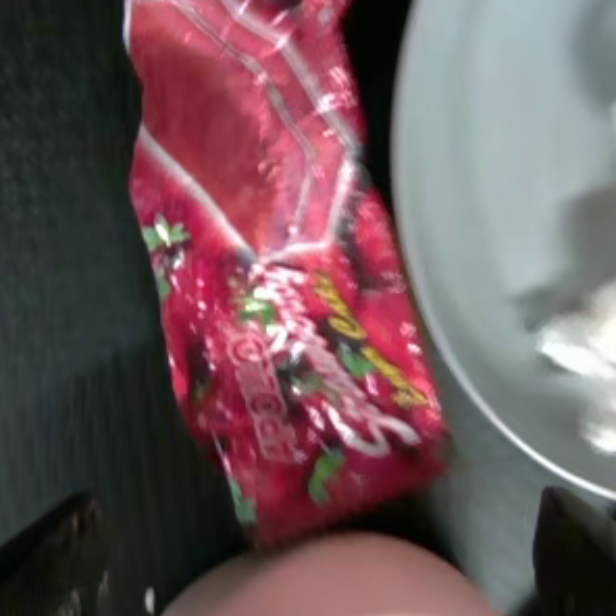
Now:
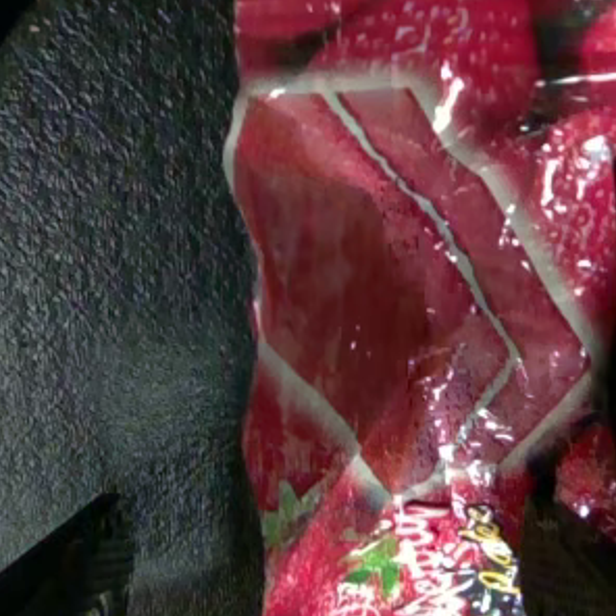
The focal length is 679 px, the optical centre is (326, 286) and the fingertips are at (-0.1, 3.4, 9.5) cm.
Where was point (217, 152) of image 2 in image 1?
[120, 36]
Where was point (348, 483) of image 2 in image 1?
[221, 238]
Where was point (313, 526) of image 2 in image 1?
[196, 259]
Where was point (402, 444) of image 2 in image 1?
[260, 222]
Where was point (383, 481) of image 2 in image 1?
[251, 246]
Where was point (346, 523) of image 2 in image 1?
[228, 272]
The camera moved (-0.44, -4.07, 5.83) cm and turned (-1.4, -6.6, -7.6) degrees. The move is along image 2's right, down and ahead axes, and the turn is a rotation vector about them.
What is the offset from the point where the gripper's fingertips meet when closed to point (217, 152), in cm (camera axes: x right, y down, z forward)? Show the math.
Same point in image 1: (120, 36)
Lens distortion: small
Without the rotation = (120, 36) rotated by (1.4, 6.6, 7.6) degrees = (236, 4)
Disparity in y = 4 - 152 = -148 px
Pixels from centre = 4 - 286 = -282 px
Depth = (focal length * move down - pixels from centre * move ahead) / disparity = (679 * (-4.07) - (-282) * 5.83) / (-148) = (-2763.53 - (-1644.06)) / (-148) = -1119.47 / (-148) = 7.6 cm
Right of the camera = (x - centre x) * depth / focal length = (217 - 326) * 7.6 / 679 = -1.2 cm
Down from the camera = (y - centre y) * depth / focal length = (152 - 286) * 7.6 / 679 = -1.5 cm
From the fingertips = (right, down, depth) - fingertips = (-1.2, -1.5, 7.6) - (-0.1, 3.4, 9.5) = (-1.1, -4.9, -1.9) cm
Is that point where the fingertips would close? no
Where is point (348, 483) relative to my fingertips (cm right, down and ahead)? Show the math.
Same point in image 1: (221, 238)
Lens distortion: small
Without the rotation = (221, 238) rotated by (1.4, 6.6, 7.6) degrees = (308, 214)
Disparity in y = 214 - 483 = -269 px
Pixels from centre = 214 - 286 = -72 px
Depth = (focal length * move down - pixels from centre * move ahead) / disparity = (679 * (-4.07) - (-72) * 5.83) / (-269) = (-2763.53 - (-419.76)) / (-269) = -2343.77 / (-269) = 8.7 cm
Right of the camera = (x - centre x) * depth / focal length = (348 - 326) * 8.7 / 679 = 0.3 cm
Down from the camera = (y - centre y) * depth / focal length = (483 - 286) * 8.7 / 679 = 2.5 cm
From the fingertips = (right, down, depth) - fingertips = (0.3, 2.5, 8.7) - (-0.1, 3.4, 9.5) = (0.4, -0.9, -0.8) cm
Is that point where the fingertips would close? maybe
